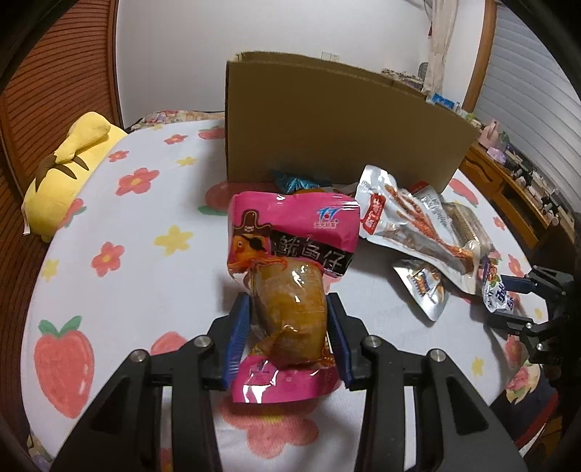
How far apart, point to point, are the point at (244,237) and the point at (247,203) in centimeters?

1.8cm

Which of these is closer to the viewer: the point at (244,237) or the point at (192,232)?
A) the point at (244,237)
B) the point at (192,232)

A)

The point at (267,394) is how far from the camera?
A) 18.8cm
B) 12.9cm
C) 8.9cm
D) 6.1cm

C)

